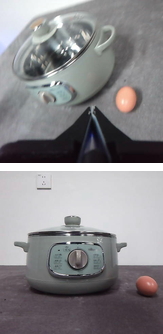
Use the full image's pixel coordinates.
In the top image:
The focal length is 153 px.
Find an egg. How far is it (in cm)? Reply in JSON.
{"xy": [126, 99], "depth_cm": 31.6}
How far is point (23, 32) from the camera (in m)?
0.960
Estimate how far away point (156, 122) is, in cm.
29.7
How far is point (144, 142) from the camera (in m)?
0.058
